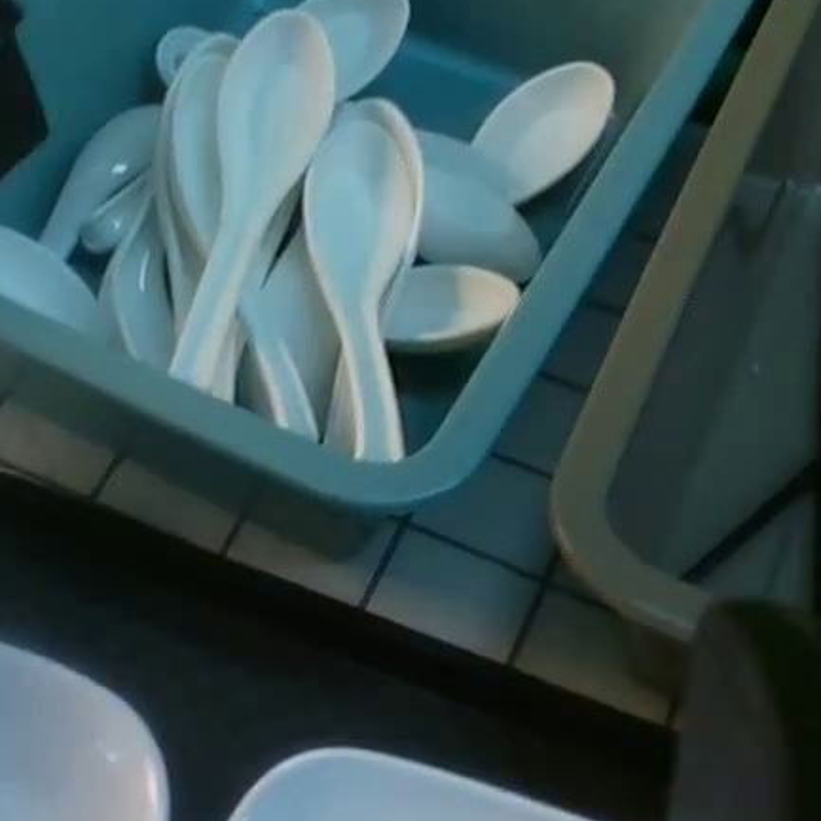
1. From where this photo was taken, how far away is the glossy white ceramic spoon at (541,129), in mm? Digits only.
642
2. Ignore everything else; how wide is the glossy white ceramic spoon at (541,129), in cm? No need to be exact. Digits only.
4
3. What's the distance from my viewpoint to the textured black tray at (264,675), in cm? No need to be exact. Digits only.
52
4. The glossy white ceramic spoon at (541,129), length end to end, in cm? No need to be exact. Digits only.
5
